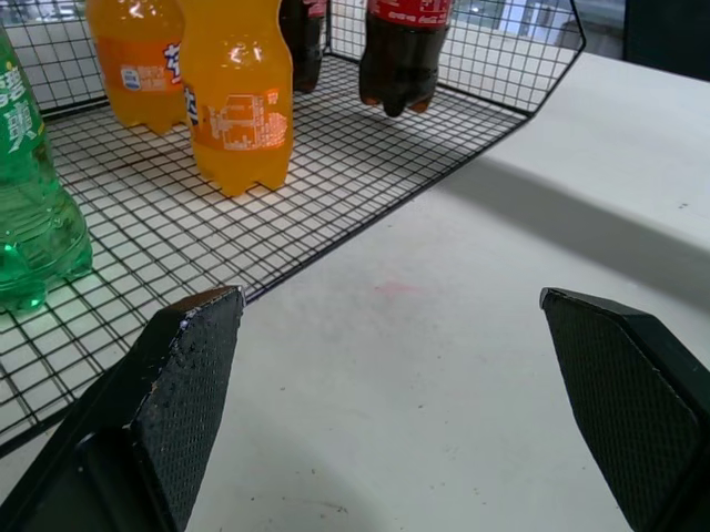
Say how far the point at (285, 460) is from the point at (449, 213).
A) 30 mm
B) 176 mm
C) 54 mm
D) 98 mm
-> B
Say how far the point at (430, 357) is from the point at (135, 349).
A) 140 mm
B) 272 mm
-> A
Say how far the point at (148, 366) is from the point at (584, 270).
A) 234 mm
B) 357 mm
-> A
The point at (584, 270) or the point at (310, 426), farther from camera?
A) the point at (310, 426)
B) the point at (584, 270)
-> B
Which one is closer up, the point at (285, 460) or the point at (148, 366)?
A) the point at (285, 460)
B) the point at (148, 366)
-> B
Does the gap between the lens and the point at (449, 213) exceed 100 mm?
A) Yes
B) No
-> A
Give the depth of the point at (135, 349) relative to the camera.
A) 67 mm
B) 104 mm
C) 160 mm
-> A
